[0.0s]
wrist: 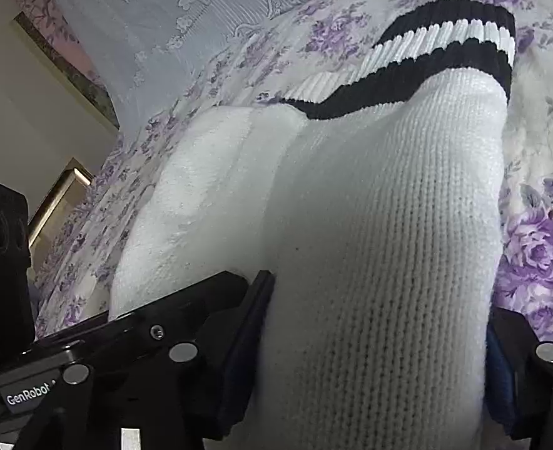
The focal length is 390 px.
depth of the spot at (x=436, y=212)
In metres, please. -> Approximately 0.085 m.
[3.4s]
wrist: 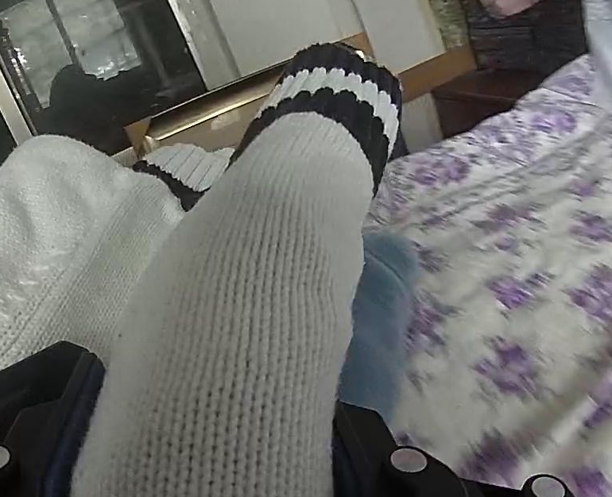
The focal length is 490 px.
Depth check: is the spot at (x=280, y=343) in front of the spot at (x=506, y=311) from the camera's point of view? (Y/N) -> Y.
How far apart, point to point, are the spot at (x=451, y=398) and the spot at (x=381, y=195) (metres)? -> Approximately 0.306 m.
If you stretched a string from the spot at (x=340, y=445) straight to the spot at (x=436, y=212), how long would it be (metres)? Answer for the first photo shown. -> Approximately 0.057 m.
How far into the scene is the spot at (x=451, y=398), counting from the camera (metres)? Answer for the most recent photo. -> Approximately 0.297 m.
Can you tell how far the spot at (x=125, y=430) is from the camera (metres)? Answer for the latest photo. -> Approximately 0.079 m.
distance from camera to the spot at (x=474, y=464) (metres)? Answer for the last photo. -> Approximately 0.247 m.
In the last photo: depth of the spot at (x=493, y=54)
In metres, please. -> Approximately 1.201 m.
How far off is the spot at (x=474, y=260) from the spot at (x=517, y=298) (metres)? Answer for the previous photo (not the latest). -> Approximately 0.035 m.
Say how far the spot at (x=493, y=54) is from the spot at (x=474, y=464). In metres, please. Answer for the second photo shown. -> Approximately 1.225 m.
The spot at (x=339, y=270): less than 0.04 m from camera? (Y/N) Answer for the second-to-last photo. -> N.
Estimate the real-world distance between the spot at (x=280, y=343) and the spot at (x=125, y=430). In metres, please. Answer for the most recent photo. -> Approximately 0.032 m.
